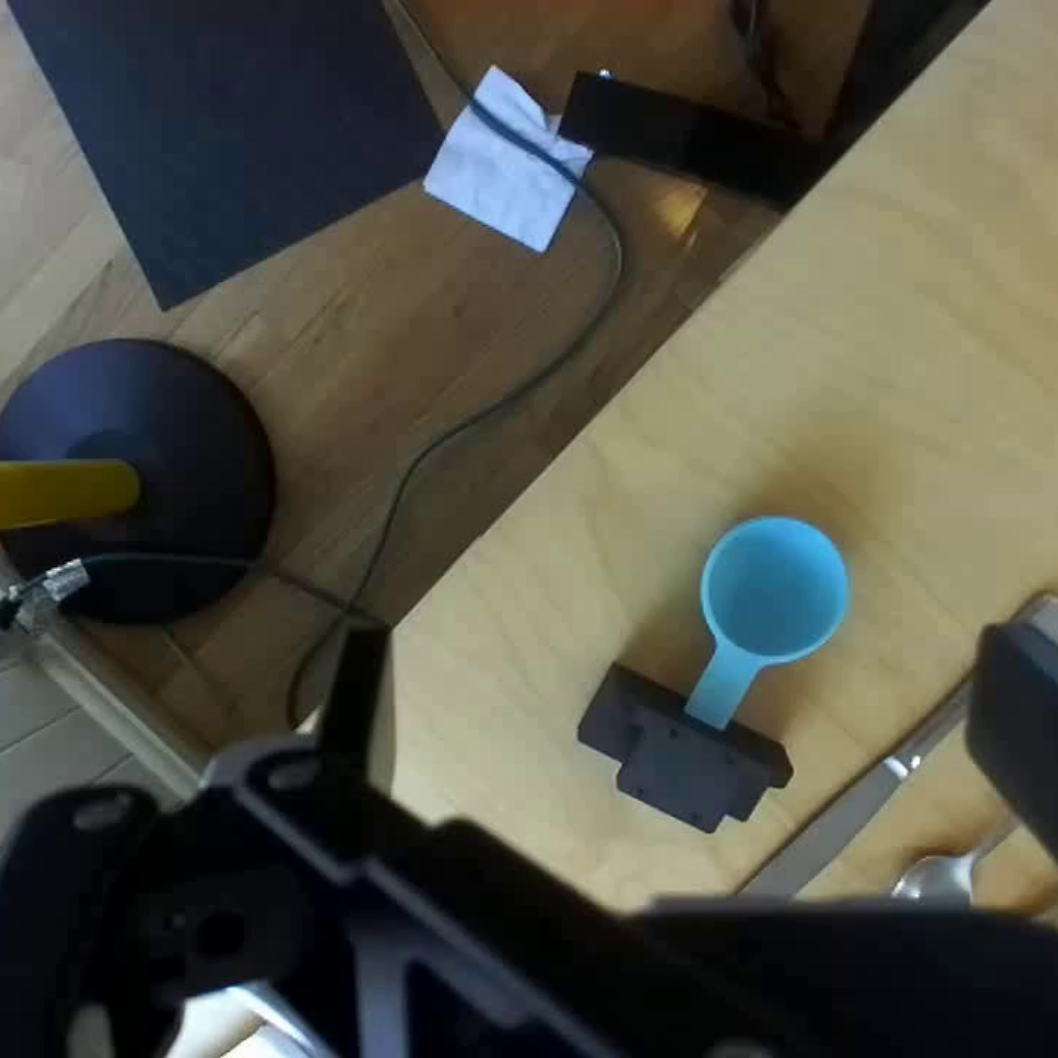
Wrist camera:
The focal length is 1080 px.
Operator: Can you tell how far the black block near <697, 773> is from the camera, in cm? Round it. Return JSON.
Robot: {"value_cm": 52}
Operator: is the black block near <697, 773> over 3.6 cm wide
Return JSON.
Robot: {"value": true}
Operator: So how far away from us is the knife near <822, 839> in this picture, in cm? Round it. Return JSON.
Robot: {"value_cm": 56}
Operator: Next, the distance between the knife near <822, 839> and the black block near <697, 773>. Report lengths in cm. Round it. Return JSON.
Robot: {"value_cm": 10}
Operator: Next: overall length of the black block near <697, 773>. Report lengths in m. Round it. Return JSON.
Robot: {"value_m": 0.09}
